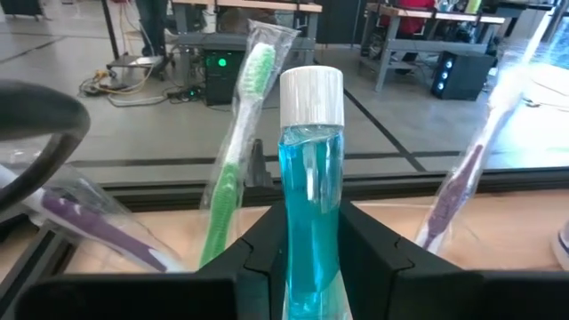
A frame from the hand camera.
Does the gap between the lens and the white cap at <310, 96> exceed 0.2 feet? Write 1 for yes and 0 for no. 1
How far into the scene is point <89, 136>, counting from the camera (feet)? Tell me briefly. Estimated at 7 feet.
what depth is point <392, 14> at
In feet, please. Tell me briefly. Roughly 10 feet from the viewpoint.
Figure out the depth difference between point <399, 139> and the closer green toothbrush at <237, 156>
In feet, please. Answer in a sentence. It's 7 feet farther away.
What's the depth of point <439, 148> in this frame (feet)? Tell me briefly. 8 feet.
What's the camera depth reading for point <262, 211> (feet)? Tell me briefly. 1 foot.
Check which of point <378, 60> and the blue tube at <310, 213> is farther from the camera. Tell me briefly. Point <378, 60>.
